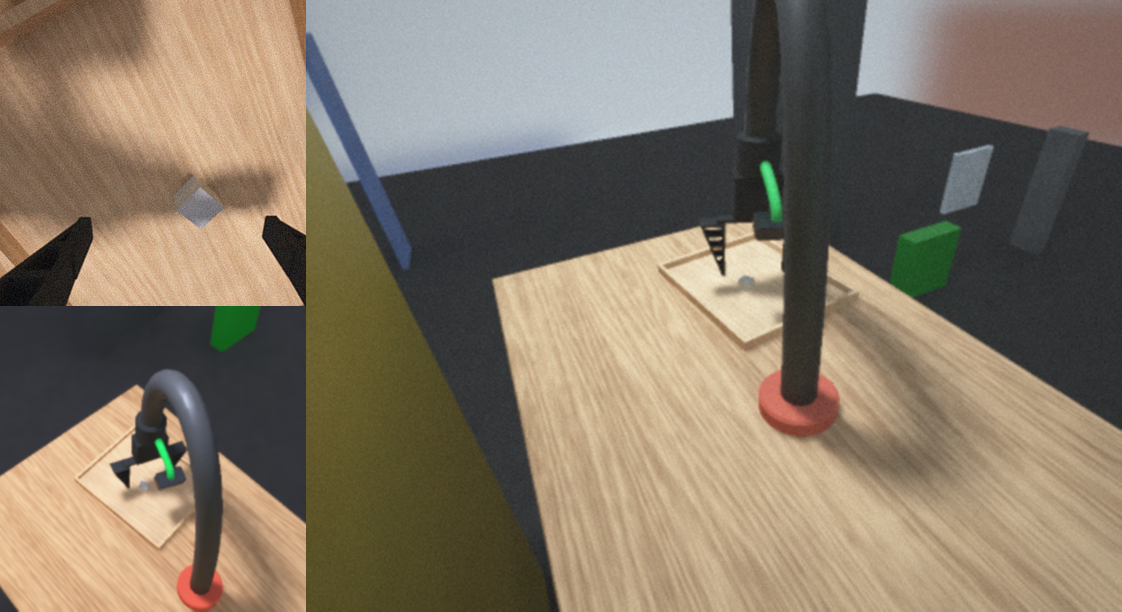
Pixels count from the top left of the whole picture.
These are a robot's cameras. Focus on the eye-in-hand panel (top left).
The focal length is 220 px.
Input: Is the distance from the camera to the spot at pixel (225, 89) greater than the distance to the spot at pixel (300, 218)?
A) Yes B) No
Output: B) No
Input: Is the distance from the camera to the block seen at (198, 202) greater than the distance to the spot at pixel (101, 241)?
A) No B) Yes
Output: A) No
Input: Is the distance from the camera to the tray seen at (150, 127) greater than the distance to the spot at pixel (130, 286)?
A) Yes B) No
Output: B) No
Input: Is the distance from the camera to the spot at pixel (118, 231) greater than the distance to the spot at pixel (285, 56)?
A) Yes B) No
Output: A) Yes
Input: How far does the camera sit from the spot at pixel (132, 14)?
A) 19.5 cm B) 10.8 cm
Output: B) 10.8 cm
